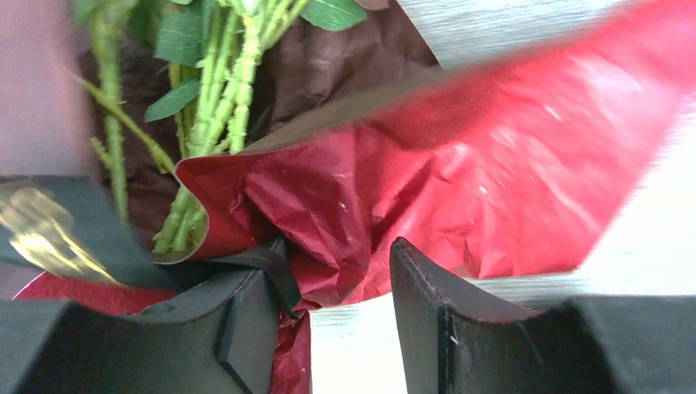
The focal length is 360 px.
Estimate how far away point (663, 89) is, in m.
0.196
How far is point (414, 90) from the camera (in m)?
0.211
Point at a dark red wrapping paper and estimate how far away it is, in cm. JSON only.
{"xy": [489, 170], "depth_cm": 21.6}
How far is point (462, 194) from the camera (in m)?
0.216
